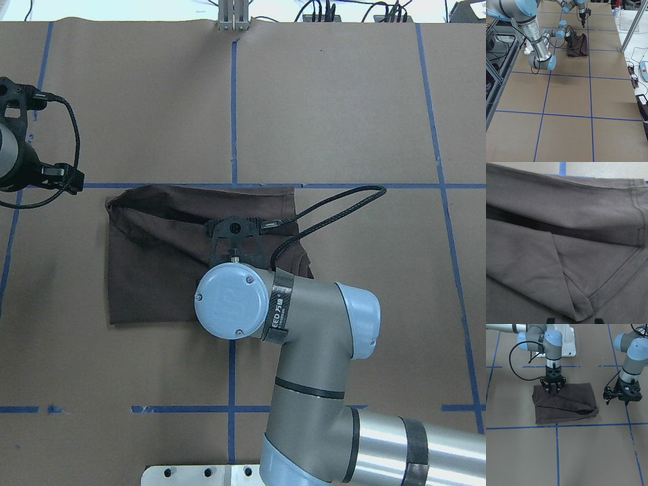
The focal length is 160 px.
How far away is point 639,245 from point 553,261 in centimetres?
10.8

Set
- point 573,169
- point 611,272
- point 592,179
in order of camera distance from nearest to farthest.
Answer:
1. point 611,272
2. point 592,179
3. point 573,169

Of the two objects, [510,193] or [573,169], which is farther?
[573,169]

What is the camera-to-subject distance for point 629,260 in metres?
0.192

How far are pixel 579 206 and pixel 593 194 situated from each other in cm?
2.6

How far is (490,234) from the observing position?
18.6 cm

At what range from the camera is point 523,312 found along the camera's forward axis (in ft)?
0.552

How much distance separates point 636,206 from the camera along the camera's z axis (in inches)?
7.74

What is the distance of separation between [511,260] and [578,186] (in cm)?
12.7

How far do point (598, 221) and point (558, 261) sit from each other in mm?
66

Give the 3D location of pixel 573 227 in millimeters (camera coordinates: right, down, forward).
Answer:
(8, -19, 186)

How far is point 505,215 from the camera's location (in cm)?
19.9

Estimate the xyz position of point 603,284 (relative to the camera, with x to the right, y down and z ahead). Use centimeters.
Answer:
(4.2, 4.9, 18.6)

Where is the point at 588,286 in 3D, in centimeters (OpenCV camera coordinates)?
(2.5, 5.0, 18.4)

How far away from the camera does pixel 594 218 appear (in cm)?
18.5

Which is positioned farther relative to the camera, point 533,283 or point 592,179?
point 592,179

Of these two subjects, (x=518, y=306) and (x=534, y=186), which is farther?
(x=534, y=186)

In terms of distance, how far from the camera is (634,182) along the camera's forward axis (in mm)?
215

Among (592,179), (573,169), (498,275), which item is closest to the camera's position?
(498,275)

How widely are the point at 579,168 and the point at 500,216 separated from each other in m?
0.138

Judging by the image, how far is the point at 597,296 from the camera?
0.593 ft

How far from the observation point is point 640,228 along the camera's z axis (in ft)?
0.579

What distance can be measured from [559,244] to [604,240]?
59 mm
